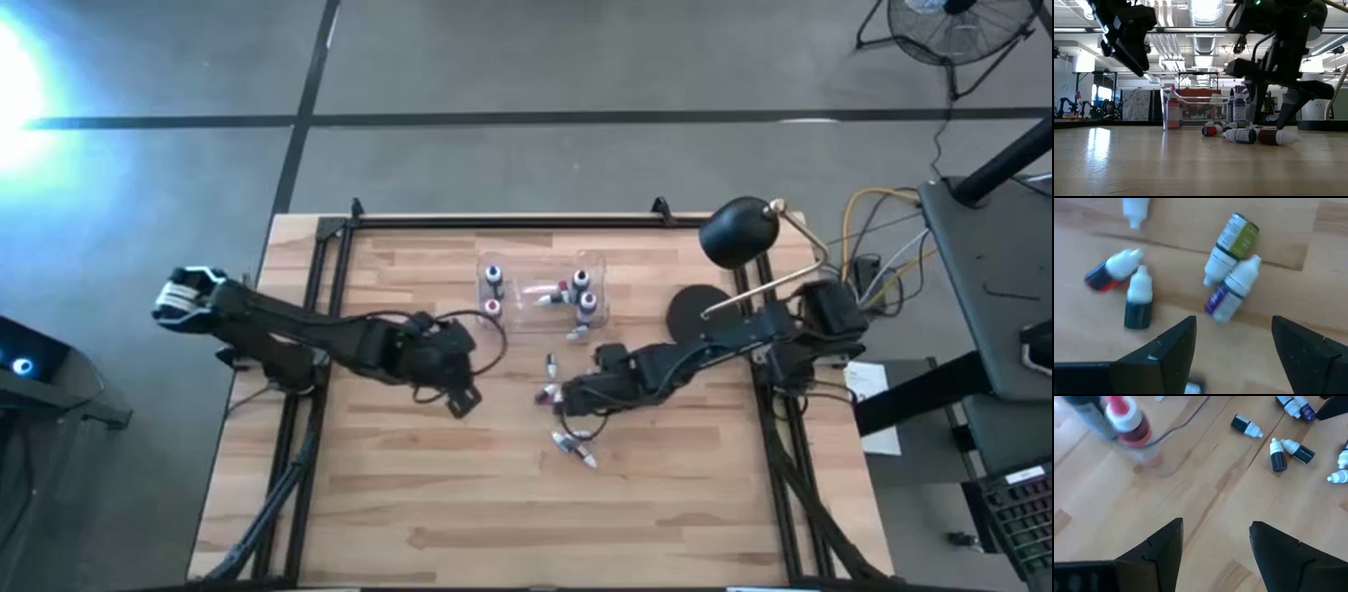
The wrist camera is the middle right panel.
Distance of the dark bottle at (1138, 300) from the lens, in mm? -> About 130 millimetres
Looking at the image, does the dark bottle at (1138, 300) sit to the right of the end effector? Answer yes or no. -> No
